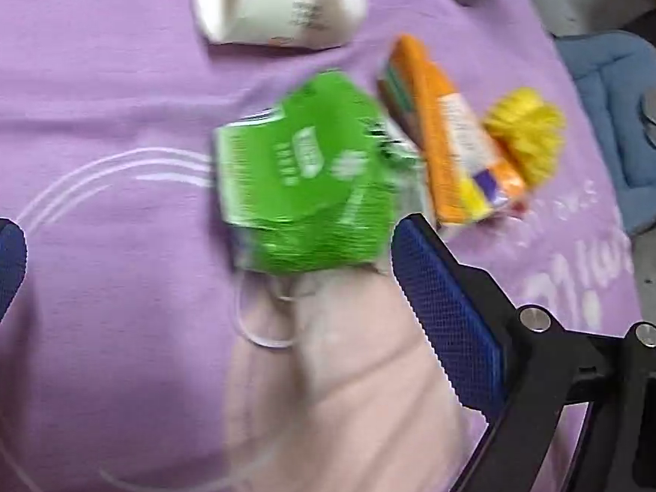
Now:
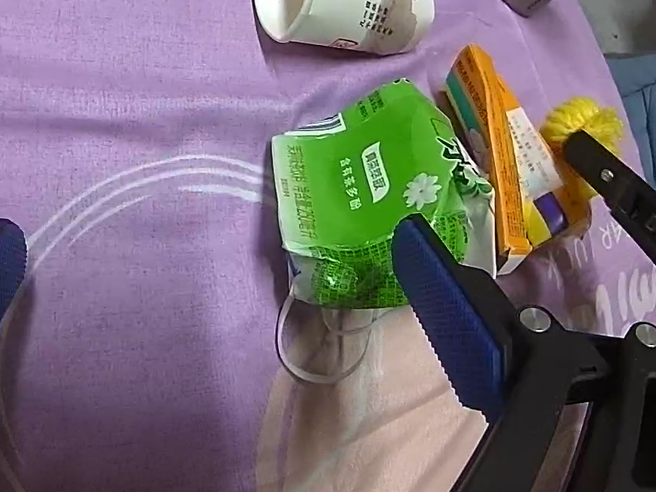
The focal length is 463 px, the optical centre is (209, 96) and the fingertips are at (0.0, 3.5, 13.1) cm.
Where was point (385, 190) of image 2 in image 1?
[319, 166]
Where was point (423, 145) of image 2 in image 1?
[347, 126]
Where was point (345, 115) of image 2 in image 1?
[284, 105]
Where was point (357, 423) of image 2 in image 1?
[317, 386]
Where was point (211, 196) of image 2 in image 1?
[162, 183]
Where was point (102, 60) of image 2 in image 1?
[61, 68]
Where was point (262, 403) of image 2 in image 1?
[224, 369]
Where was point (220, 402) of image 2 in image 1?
[186, 369]
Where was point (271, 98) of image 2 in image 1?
[213, 94]
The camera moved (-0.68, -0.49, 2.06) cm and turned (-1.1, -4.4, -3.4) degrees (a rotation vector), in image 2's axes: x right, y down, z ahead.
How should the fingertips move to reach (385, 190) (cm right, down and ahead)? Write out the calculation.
Same point in image 1: (319, 166)
Lens distortion: too large to triangulate
Estimated depth: about 13.6 cm
Right of the camera: about 5.5 cm
Down from the camera: about 2.9 cm
From the fingertips = (right, down, depth) - fingertips = (5.5, 2.9, 13.6) - (0.0, 3.5, 13.1) = (5.5, -0.6, 0.5) cm
Between the fingers? no
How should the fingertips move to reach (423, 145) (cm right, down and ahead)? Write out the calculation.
Same point in image 1: (347, 126)
Lens distortion: too large to triangulate
Estimated depth: about 13.6 cm
Right of the camera: about 6.8 cm
Down from the camera: about 1.6 cm
From the fingertips = (right, down, depth) - fingertips = (6.8, 1.6, 13.6) - (0.0, 3.5, 13.1) = (6.8, -1.9, 0.5) cm
Between the fingers? no
